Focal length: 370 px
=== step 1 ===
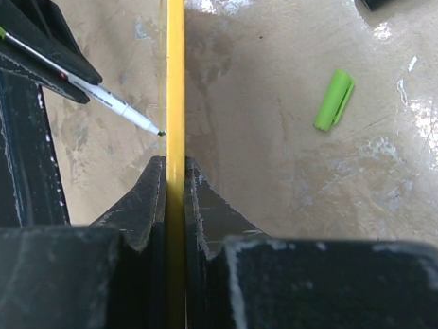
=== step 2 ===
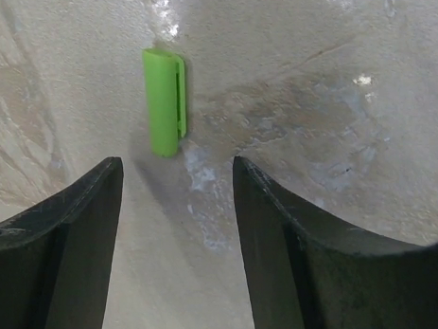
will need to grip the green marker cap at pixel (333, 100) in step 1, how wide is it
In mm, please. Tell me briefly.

Measured across, the green marker cap at pixel (333, 100) in step 1 comes to 16 mm.

